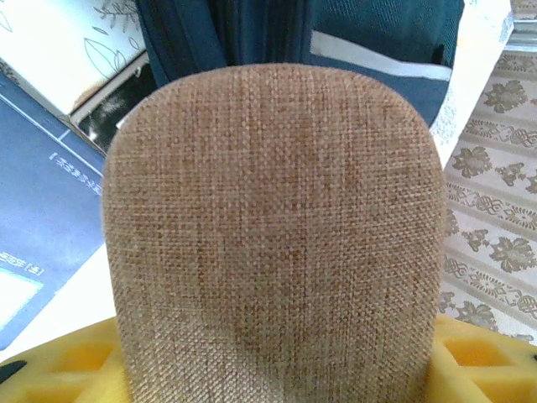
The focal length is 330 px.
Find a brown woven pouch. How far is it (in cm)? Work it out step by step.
Pixel: (273, 235)
Edge pixels: (105, 233), (443, 233)
Size in the image = 443 - 105 = 338 px
Actual size ≈ 6.1 cm
Depth = focal length * actual size / size in the image = 330 * 6.1 / 338 = 6.0 cm
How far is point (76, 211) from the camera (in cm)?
20.1
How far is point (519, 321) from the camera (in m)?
0.585
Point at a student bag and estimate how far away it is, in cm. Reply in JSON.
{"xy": [377, 25], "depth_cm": 19.2}
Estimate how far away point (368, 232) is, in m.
0.057
